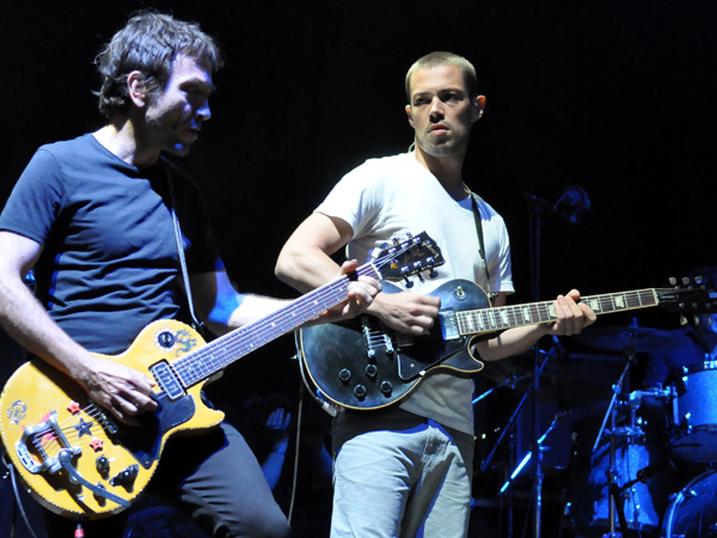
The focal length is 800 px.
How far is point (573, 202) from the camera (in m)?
5.727
